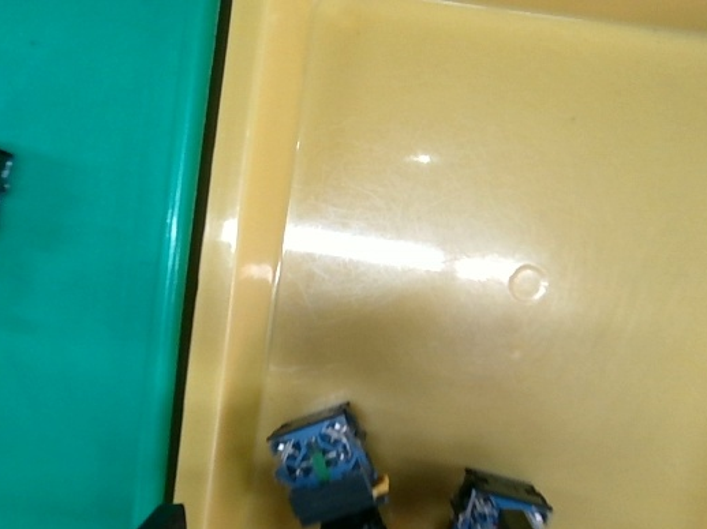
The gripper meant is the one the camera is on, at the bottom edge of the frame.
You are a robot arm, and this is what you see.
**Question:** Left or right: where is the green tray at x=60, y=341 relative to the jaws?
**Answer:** left

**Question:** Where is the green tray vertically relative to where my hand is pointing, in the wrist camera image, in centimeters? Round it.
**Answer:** 5 up

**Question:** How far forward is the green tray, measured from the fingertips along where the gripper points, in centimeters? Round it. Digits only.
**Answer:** 8

